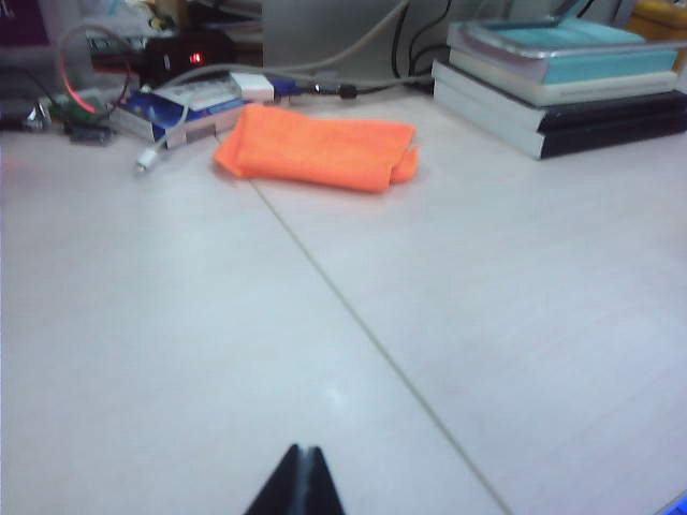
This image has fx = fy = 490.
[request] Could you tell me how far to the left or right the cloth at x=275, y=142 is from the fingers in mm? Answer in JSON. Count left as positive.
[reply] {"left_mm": 73}
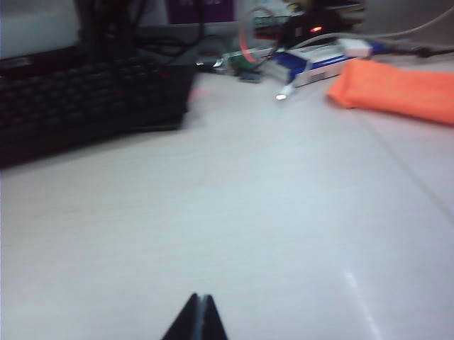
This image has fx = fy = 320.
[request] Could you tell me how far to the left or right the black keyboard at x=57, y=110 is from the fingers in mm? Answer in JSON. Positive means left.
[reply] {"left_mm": 194}
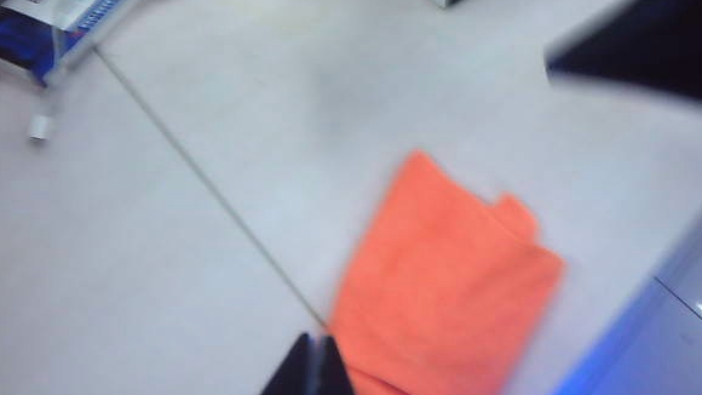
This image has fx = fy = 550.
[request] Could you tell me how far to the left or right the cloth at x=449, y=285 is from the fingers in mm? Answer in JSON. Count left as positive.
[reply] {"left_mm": -71}
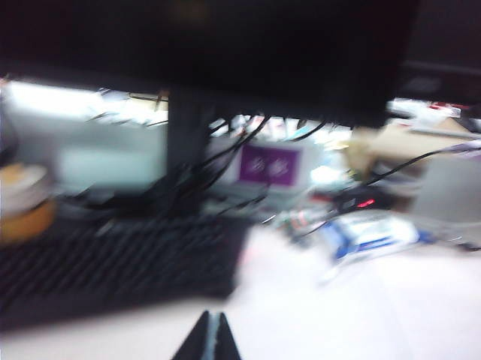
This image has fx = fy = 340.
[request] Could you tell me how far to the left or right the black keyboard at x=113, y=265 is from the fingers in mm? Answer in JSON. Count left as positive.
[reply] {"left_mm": 173}
